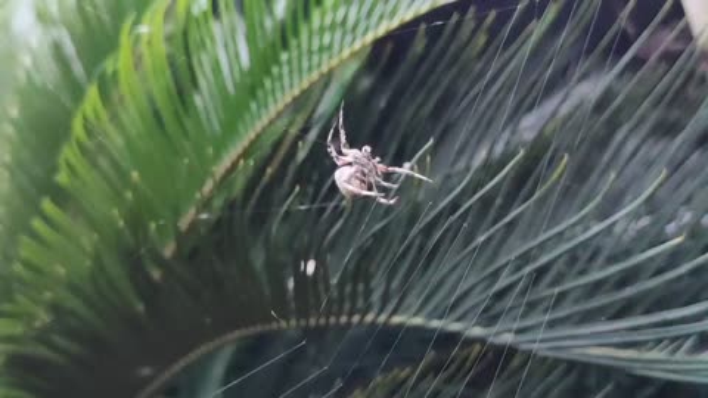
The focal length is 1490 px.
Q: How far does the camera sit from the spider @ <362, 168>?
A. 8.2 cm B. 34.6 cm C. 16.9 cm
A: B. 34.6 cm
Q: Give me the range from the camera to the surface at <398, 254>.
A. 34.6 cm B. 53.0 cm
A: A. 34.6 cm
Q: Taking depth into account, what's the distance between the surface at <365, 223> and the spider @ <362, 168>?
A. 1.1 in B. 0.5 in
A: B. 0.5 in
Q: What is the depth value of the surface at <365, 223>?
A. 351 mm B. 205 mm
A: A. 351 mm
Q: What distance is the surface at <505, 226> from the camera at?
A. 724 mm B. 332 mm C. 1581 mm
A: B. 332 mm
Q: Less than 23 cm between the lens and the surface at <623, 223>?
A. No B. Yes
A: A. No
